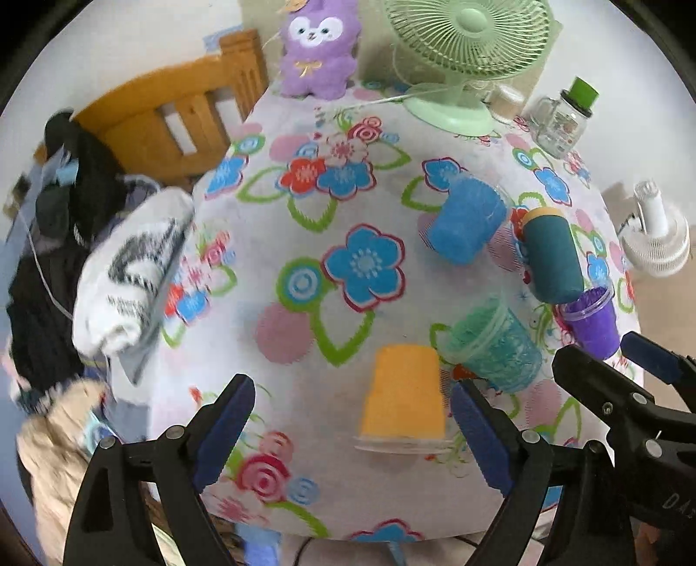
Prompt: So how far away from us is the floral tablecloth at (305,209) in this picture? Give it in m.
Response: It's roughly 0.289 m from the lens.

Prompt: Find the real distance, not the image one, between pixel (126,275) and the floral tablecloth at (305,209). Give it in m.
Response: Best guess: 0.338 m.

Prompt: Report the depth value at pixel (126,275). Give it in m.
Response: Roughly 0.334 m.

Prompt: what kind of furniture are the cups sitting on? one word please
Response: table

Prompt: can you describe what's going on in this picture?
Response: a black gripper is reaching over a table with a patterned cloth, where several colourful cups are lying or standing about. a pale green fan and a purple plush toy sit at the far end. there's a wooden chair with a pile of clothes off to the left.

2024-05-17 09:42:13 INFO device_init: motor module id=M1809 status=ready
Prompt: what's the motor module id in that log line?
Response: the motor module id is M1809.

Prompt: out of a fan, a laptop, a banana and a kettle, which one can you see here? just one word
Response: fan

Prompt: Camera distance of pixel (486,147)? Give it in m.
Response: It's roughly 0.340 m from the lens.

